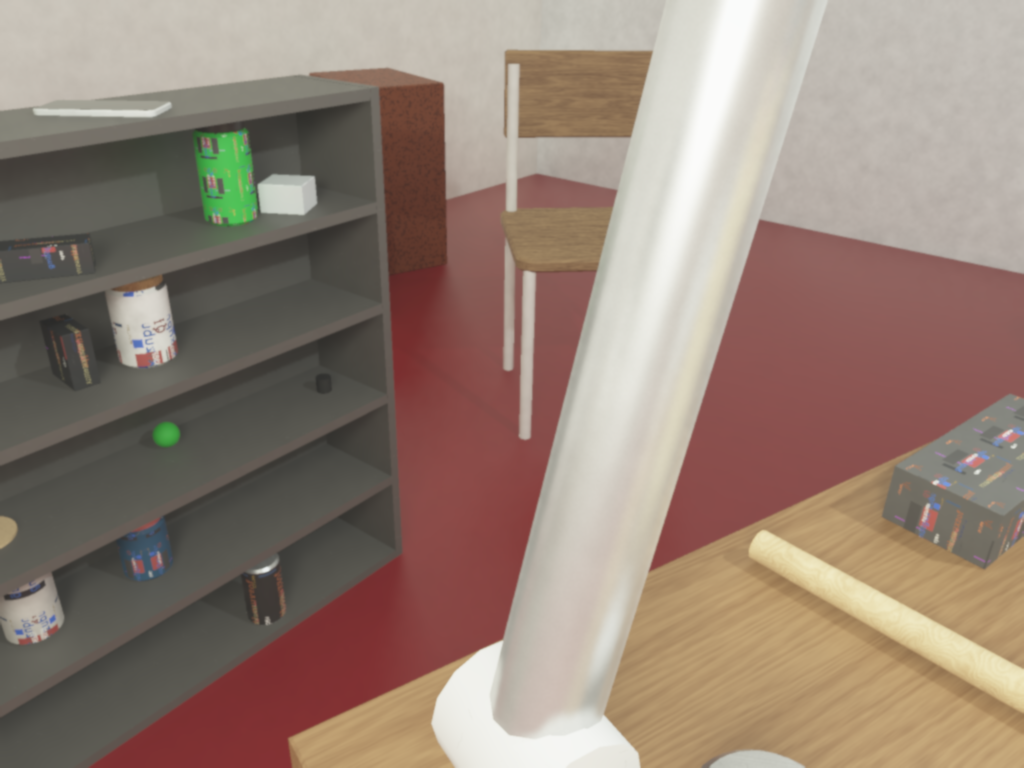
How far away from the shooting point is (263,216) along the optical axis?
128.3cm

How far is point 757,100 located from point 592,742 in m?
0.259

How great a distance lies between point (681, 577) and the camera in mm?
656

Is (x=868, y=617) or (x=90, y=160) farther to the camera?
(x=90, y=160)

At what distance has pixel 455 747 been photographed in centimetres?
38.8

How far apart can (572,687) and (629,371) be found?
138 mm

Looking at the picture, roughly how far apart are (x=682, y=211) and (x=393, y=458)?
4.419 ft

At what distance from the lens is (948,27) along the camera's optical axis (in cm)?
311.6

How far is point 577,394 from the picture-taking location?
32.3 cm

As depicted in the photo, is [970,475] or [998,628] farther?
[970,475]

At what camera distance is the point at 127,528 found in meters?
1.182

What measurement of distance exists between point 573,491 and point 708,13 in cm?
17.2

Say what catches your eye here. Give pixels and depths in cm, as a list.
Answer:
- box (966, 486): 68.0 cm

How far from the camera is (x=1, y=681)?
3.763 ft

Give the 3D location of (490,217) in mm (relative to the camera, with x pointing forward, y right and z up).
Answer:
(3774, -95, 733)

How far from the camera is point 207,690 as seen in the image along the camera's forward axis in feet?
4.538

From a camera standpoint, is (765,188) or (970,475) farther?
(970,475)

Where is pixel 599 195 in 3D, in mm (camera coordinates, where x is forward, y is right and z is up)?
(4136, 422, 910)
